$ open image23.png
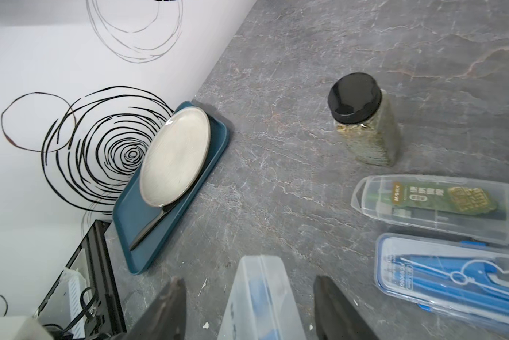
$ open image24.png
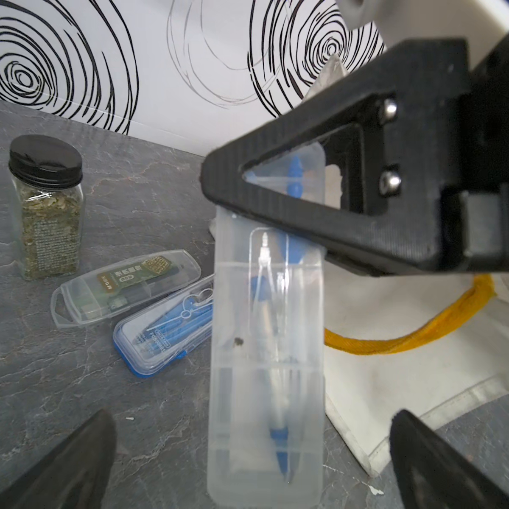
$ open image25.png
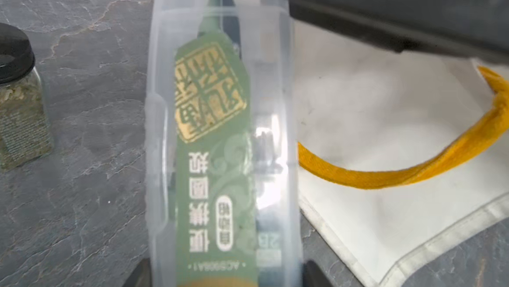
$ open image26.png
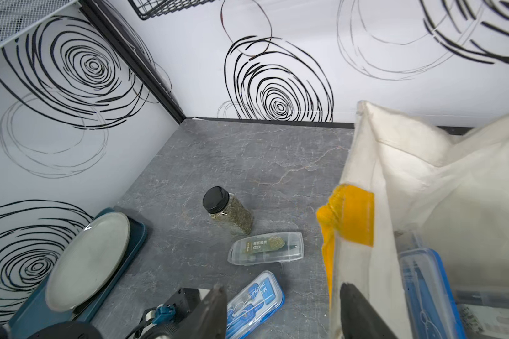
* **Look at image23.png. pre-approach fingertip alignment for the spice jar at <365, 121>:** 10 centimeters to the right, 1 centimeter up
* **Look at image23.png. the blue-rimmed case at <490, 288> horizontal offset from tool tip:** 17 centimeters to the right
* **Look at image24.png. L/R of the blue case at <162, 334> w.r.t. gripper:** Left
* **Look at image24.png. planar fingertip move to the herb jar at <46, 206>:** 15 centimeters to the left, 3 centimeters up
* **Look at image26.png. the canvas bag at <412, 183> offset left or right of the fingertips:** 11 centimeters to the right
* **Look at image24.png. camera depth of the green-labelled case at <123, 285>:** 26 centimeters
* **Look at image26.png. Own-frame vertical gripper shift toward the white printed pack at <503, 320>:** Down
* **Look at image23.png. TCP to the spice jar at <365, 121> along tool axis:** 13 centimeters
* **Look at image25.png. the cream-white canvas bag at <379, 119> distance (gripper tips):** 23 centimeters
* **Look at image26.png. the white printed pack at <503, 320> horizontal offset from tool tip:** 19 centimeters to the right
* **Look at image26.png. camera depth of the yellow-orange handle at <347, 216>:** 15 centimeters
